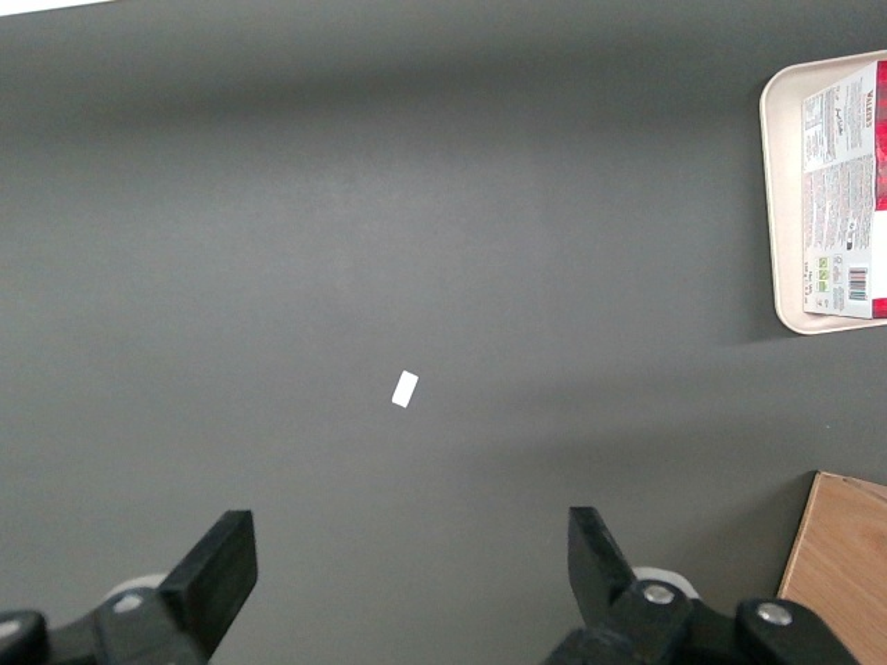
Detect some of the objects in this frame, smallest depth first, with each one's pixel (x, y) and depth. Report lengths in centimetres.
white red box: [844, 157]; 46.5 cm
beige plastic tray: [782, 99]; 52.0 cm
small white rectangle: [402, 395]; 57.9 cm

